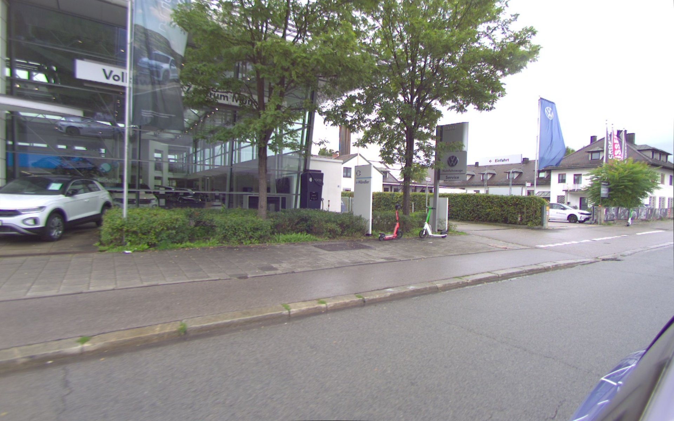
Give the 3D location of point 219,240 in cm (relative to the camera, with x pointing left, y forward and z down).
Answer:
(306, 944, 90)

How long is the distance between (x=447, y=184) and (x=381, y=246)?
63963 millimetres

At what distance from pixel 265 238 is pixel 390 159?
633 centimetres

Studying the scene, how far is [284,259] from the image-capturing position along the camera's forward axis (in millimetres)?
8052

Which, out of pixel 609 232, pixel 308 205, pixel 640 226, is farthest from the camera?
pixel 640 226

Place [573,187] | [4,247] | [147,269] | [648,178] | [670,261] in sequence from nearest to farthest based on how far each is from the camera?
[147,269] → [4,247] → [670,261] → [648,178] → [573,187]

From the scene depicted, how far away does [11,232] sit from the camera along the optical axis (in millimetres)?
7675

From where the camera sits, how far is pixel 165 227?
8604 mm

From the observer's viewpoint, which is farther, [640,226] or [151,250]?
[640,226]

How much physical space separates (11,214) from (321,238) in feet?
25.0

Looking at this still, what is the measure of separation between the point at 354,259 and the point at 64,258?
6.06m

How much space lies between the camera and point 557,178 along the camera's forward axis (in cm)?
5186

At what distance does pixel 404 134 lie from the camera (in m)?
15.1

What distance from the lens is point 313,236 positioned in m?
10.9

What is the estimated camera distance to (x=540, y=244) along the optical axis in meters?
13.0

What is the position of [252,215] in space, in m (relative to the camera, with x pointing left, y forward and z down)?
(2.53, 10.98, 0.29)

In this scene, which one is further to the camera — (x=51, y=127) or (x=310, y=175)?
(x=51, y=127)

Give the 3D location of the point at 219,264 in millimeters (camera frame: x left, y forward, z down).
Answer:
(2322, 7182, 1148)

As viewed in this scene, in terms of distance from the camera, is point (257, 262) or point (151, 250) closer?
point (257, 262)

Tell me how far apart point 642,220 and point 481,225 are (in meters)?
19.7

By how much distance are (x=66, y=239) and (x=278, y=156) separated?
475 inches

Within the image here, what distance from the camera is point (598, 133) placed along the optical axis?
5226 centimetres

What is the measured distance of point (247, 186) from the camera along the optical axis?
2949cm
